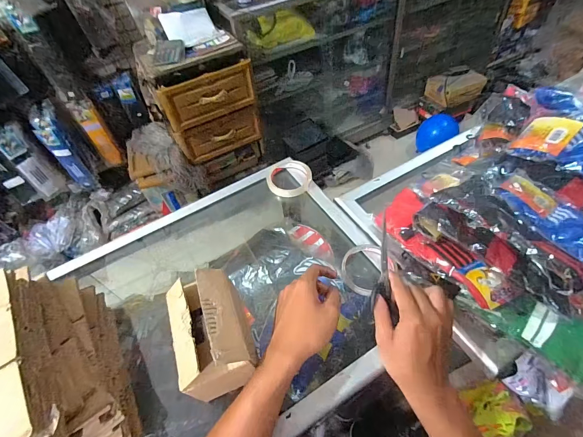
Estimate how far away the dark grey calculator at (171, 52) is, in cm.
127.7
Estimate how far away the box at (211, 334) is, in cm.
40.6
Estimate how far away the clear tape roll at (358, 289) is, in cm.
50.1
